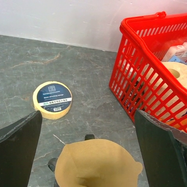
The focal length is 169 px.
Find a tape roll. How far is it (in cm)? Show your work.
Location: (52, 99)
Edge pixels: (32, 100), (71, 100)
Size in pixels = 71 − 32 = 39 px
Physical size ≈ 10.4 cm
Distance from the camera = focal length × physical size / size in pixels = 169 × 10.4 / 39 = 45.1 cm
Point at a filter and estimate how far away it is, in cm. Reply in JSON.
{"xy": [96, 164], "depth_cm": 27.4}
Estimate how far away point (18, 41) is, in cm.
61.5
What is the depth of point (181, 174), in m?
0.075
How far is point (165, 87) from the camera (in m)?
0.353
